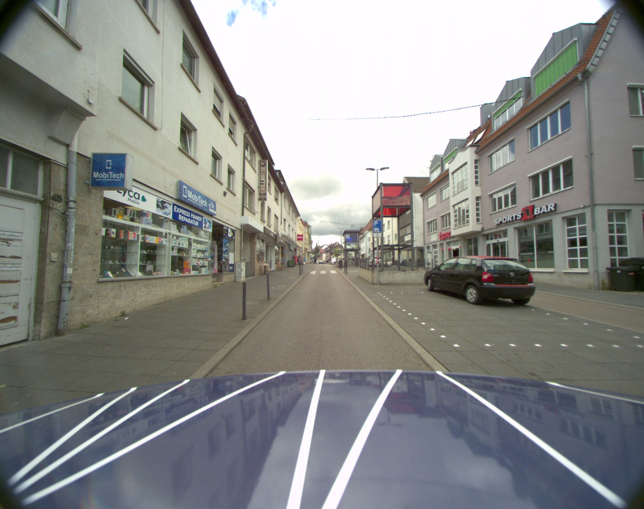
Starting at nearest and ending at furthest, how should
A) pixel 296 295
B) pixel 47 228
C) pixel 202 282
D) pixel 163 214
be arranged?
pixel 47 228 < pixel 163 214 < pixel 202 282 < pixel 296 295

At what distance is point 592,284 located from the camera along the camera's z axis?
34.4 feet

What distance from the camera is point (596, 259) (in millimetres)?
10285

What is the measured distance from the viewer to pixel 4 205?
342 centimetres

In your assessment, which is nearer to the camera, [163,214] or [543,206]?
[163,214]

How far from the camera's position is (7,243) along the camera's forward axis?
345cm

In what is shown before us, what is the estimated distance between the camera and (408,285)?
11.4m

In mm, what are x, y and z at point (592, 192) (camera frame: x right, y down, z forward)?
(12351, -2971, 10389)

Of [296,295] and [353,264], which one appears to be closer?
[296,295]

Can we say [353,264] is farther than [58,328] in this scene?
Yes

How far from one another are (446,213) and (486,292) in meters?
19.3

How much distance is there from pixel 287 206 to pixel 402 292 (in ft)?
75.0

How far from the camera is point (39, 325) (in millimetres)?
3741

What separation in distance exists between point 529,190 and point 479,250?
5.68 metres

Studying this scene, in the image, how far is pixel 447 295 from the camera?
8986 mm

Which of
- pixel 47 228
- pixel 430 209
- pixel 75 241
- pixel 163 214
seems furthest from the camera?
pixel 430 209

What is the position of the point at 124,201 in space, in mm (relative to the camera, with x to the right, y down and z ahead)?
(-4697, -1312, 5337)

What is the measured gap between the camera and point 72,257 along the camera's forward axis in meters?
4.21

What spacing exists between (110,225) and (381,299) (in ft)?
25.9

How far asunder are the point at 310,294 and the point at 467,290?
5.92m

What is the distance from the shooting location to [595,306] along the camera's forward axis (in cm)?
755

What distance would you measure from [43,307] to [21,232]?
1.26 meters

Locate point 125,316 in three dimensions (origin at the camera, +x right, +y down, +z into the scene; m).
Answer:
(-4.68, 1.41, 5.36)
